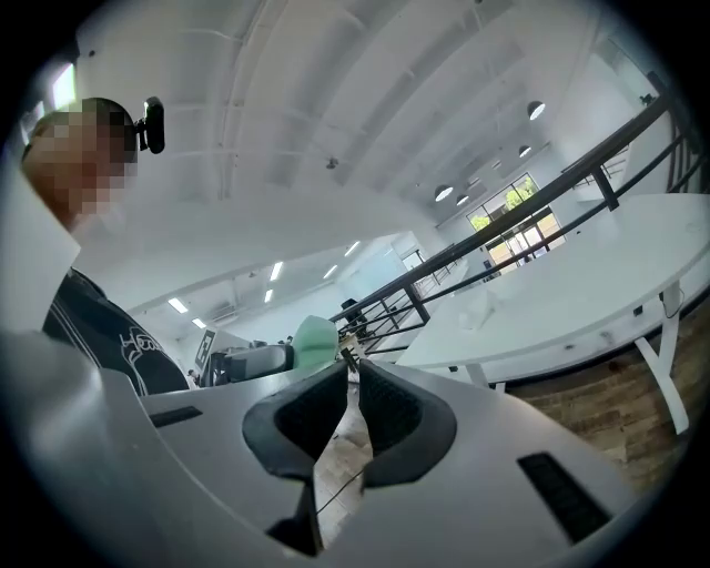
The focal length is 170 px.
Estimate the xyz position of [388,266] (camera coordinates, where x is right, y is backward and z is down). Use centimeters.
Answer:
(138.3, -665.2, -56.1)

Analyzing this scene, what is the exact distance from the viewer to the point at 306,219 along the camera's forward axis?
322.9 cm

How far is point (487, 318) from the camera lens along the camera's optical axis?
508 mm

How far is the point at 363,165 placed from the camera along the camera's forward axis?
3876mm

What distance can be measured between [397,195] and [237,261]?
568.2 centimetres

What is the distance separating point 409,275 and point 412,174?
17.193 ft

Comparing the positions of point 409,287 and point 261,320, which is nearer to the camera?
point 409,287

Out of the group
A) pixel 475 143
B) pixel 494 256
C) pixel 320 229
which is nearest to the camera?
pixel 320 229

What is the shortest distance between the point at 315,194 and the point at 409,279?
10.597 ft

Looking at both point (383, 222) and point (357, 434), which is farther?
point (383, 222)

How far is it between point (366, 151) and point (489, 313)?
434.2 cm

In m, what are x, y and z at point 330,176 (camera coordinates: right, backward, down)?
(-0.603, -3.727, -2.562)

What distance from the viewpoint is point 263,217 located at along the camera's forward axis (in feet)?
8.72

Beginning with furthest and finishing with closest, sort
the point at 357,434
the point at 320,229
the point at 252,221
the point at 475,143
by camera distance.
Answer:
the point at 475,143
the point at 320,229
the point at 252,221
the point at 357,434

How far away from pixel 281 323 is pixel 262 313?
904 mm

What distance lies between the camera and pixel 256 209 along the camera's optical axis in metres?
2.62

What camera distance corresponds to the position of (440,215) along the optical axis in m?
7.32

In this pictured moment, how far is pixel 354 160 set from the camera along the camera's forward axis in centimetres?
358.2

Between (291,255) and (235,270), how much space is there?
946 millimetres

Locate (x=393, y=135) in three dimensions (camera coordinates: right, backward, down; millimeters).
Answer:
(940, -3262, -3516)

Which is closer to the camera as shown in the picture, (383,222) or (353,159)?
(353,159)

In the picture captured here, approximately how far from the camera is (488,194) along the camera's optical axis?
5585 millimetres

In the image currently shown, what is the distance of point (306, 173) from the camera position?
10.567 ft
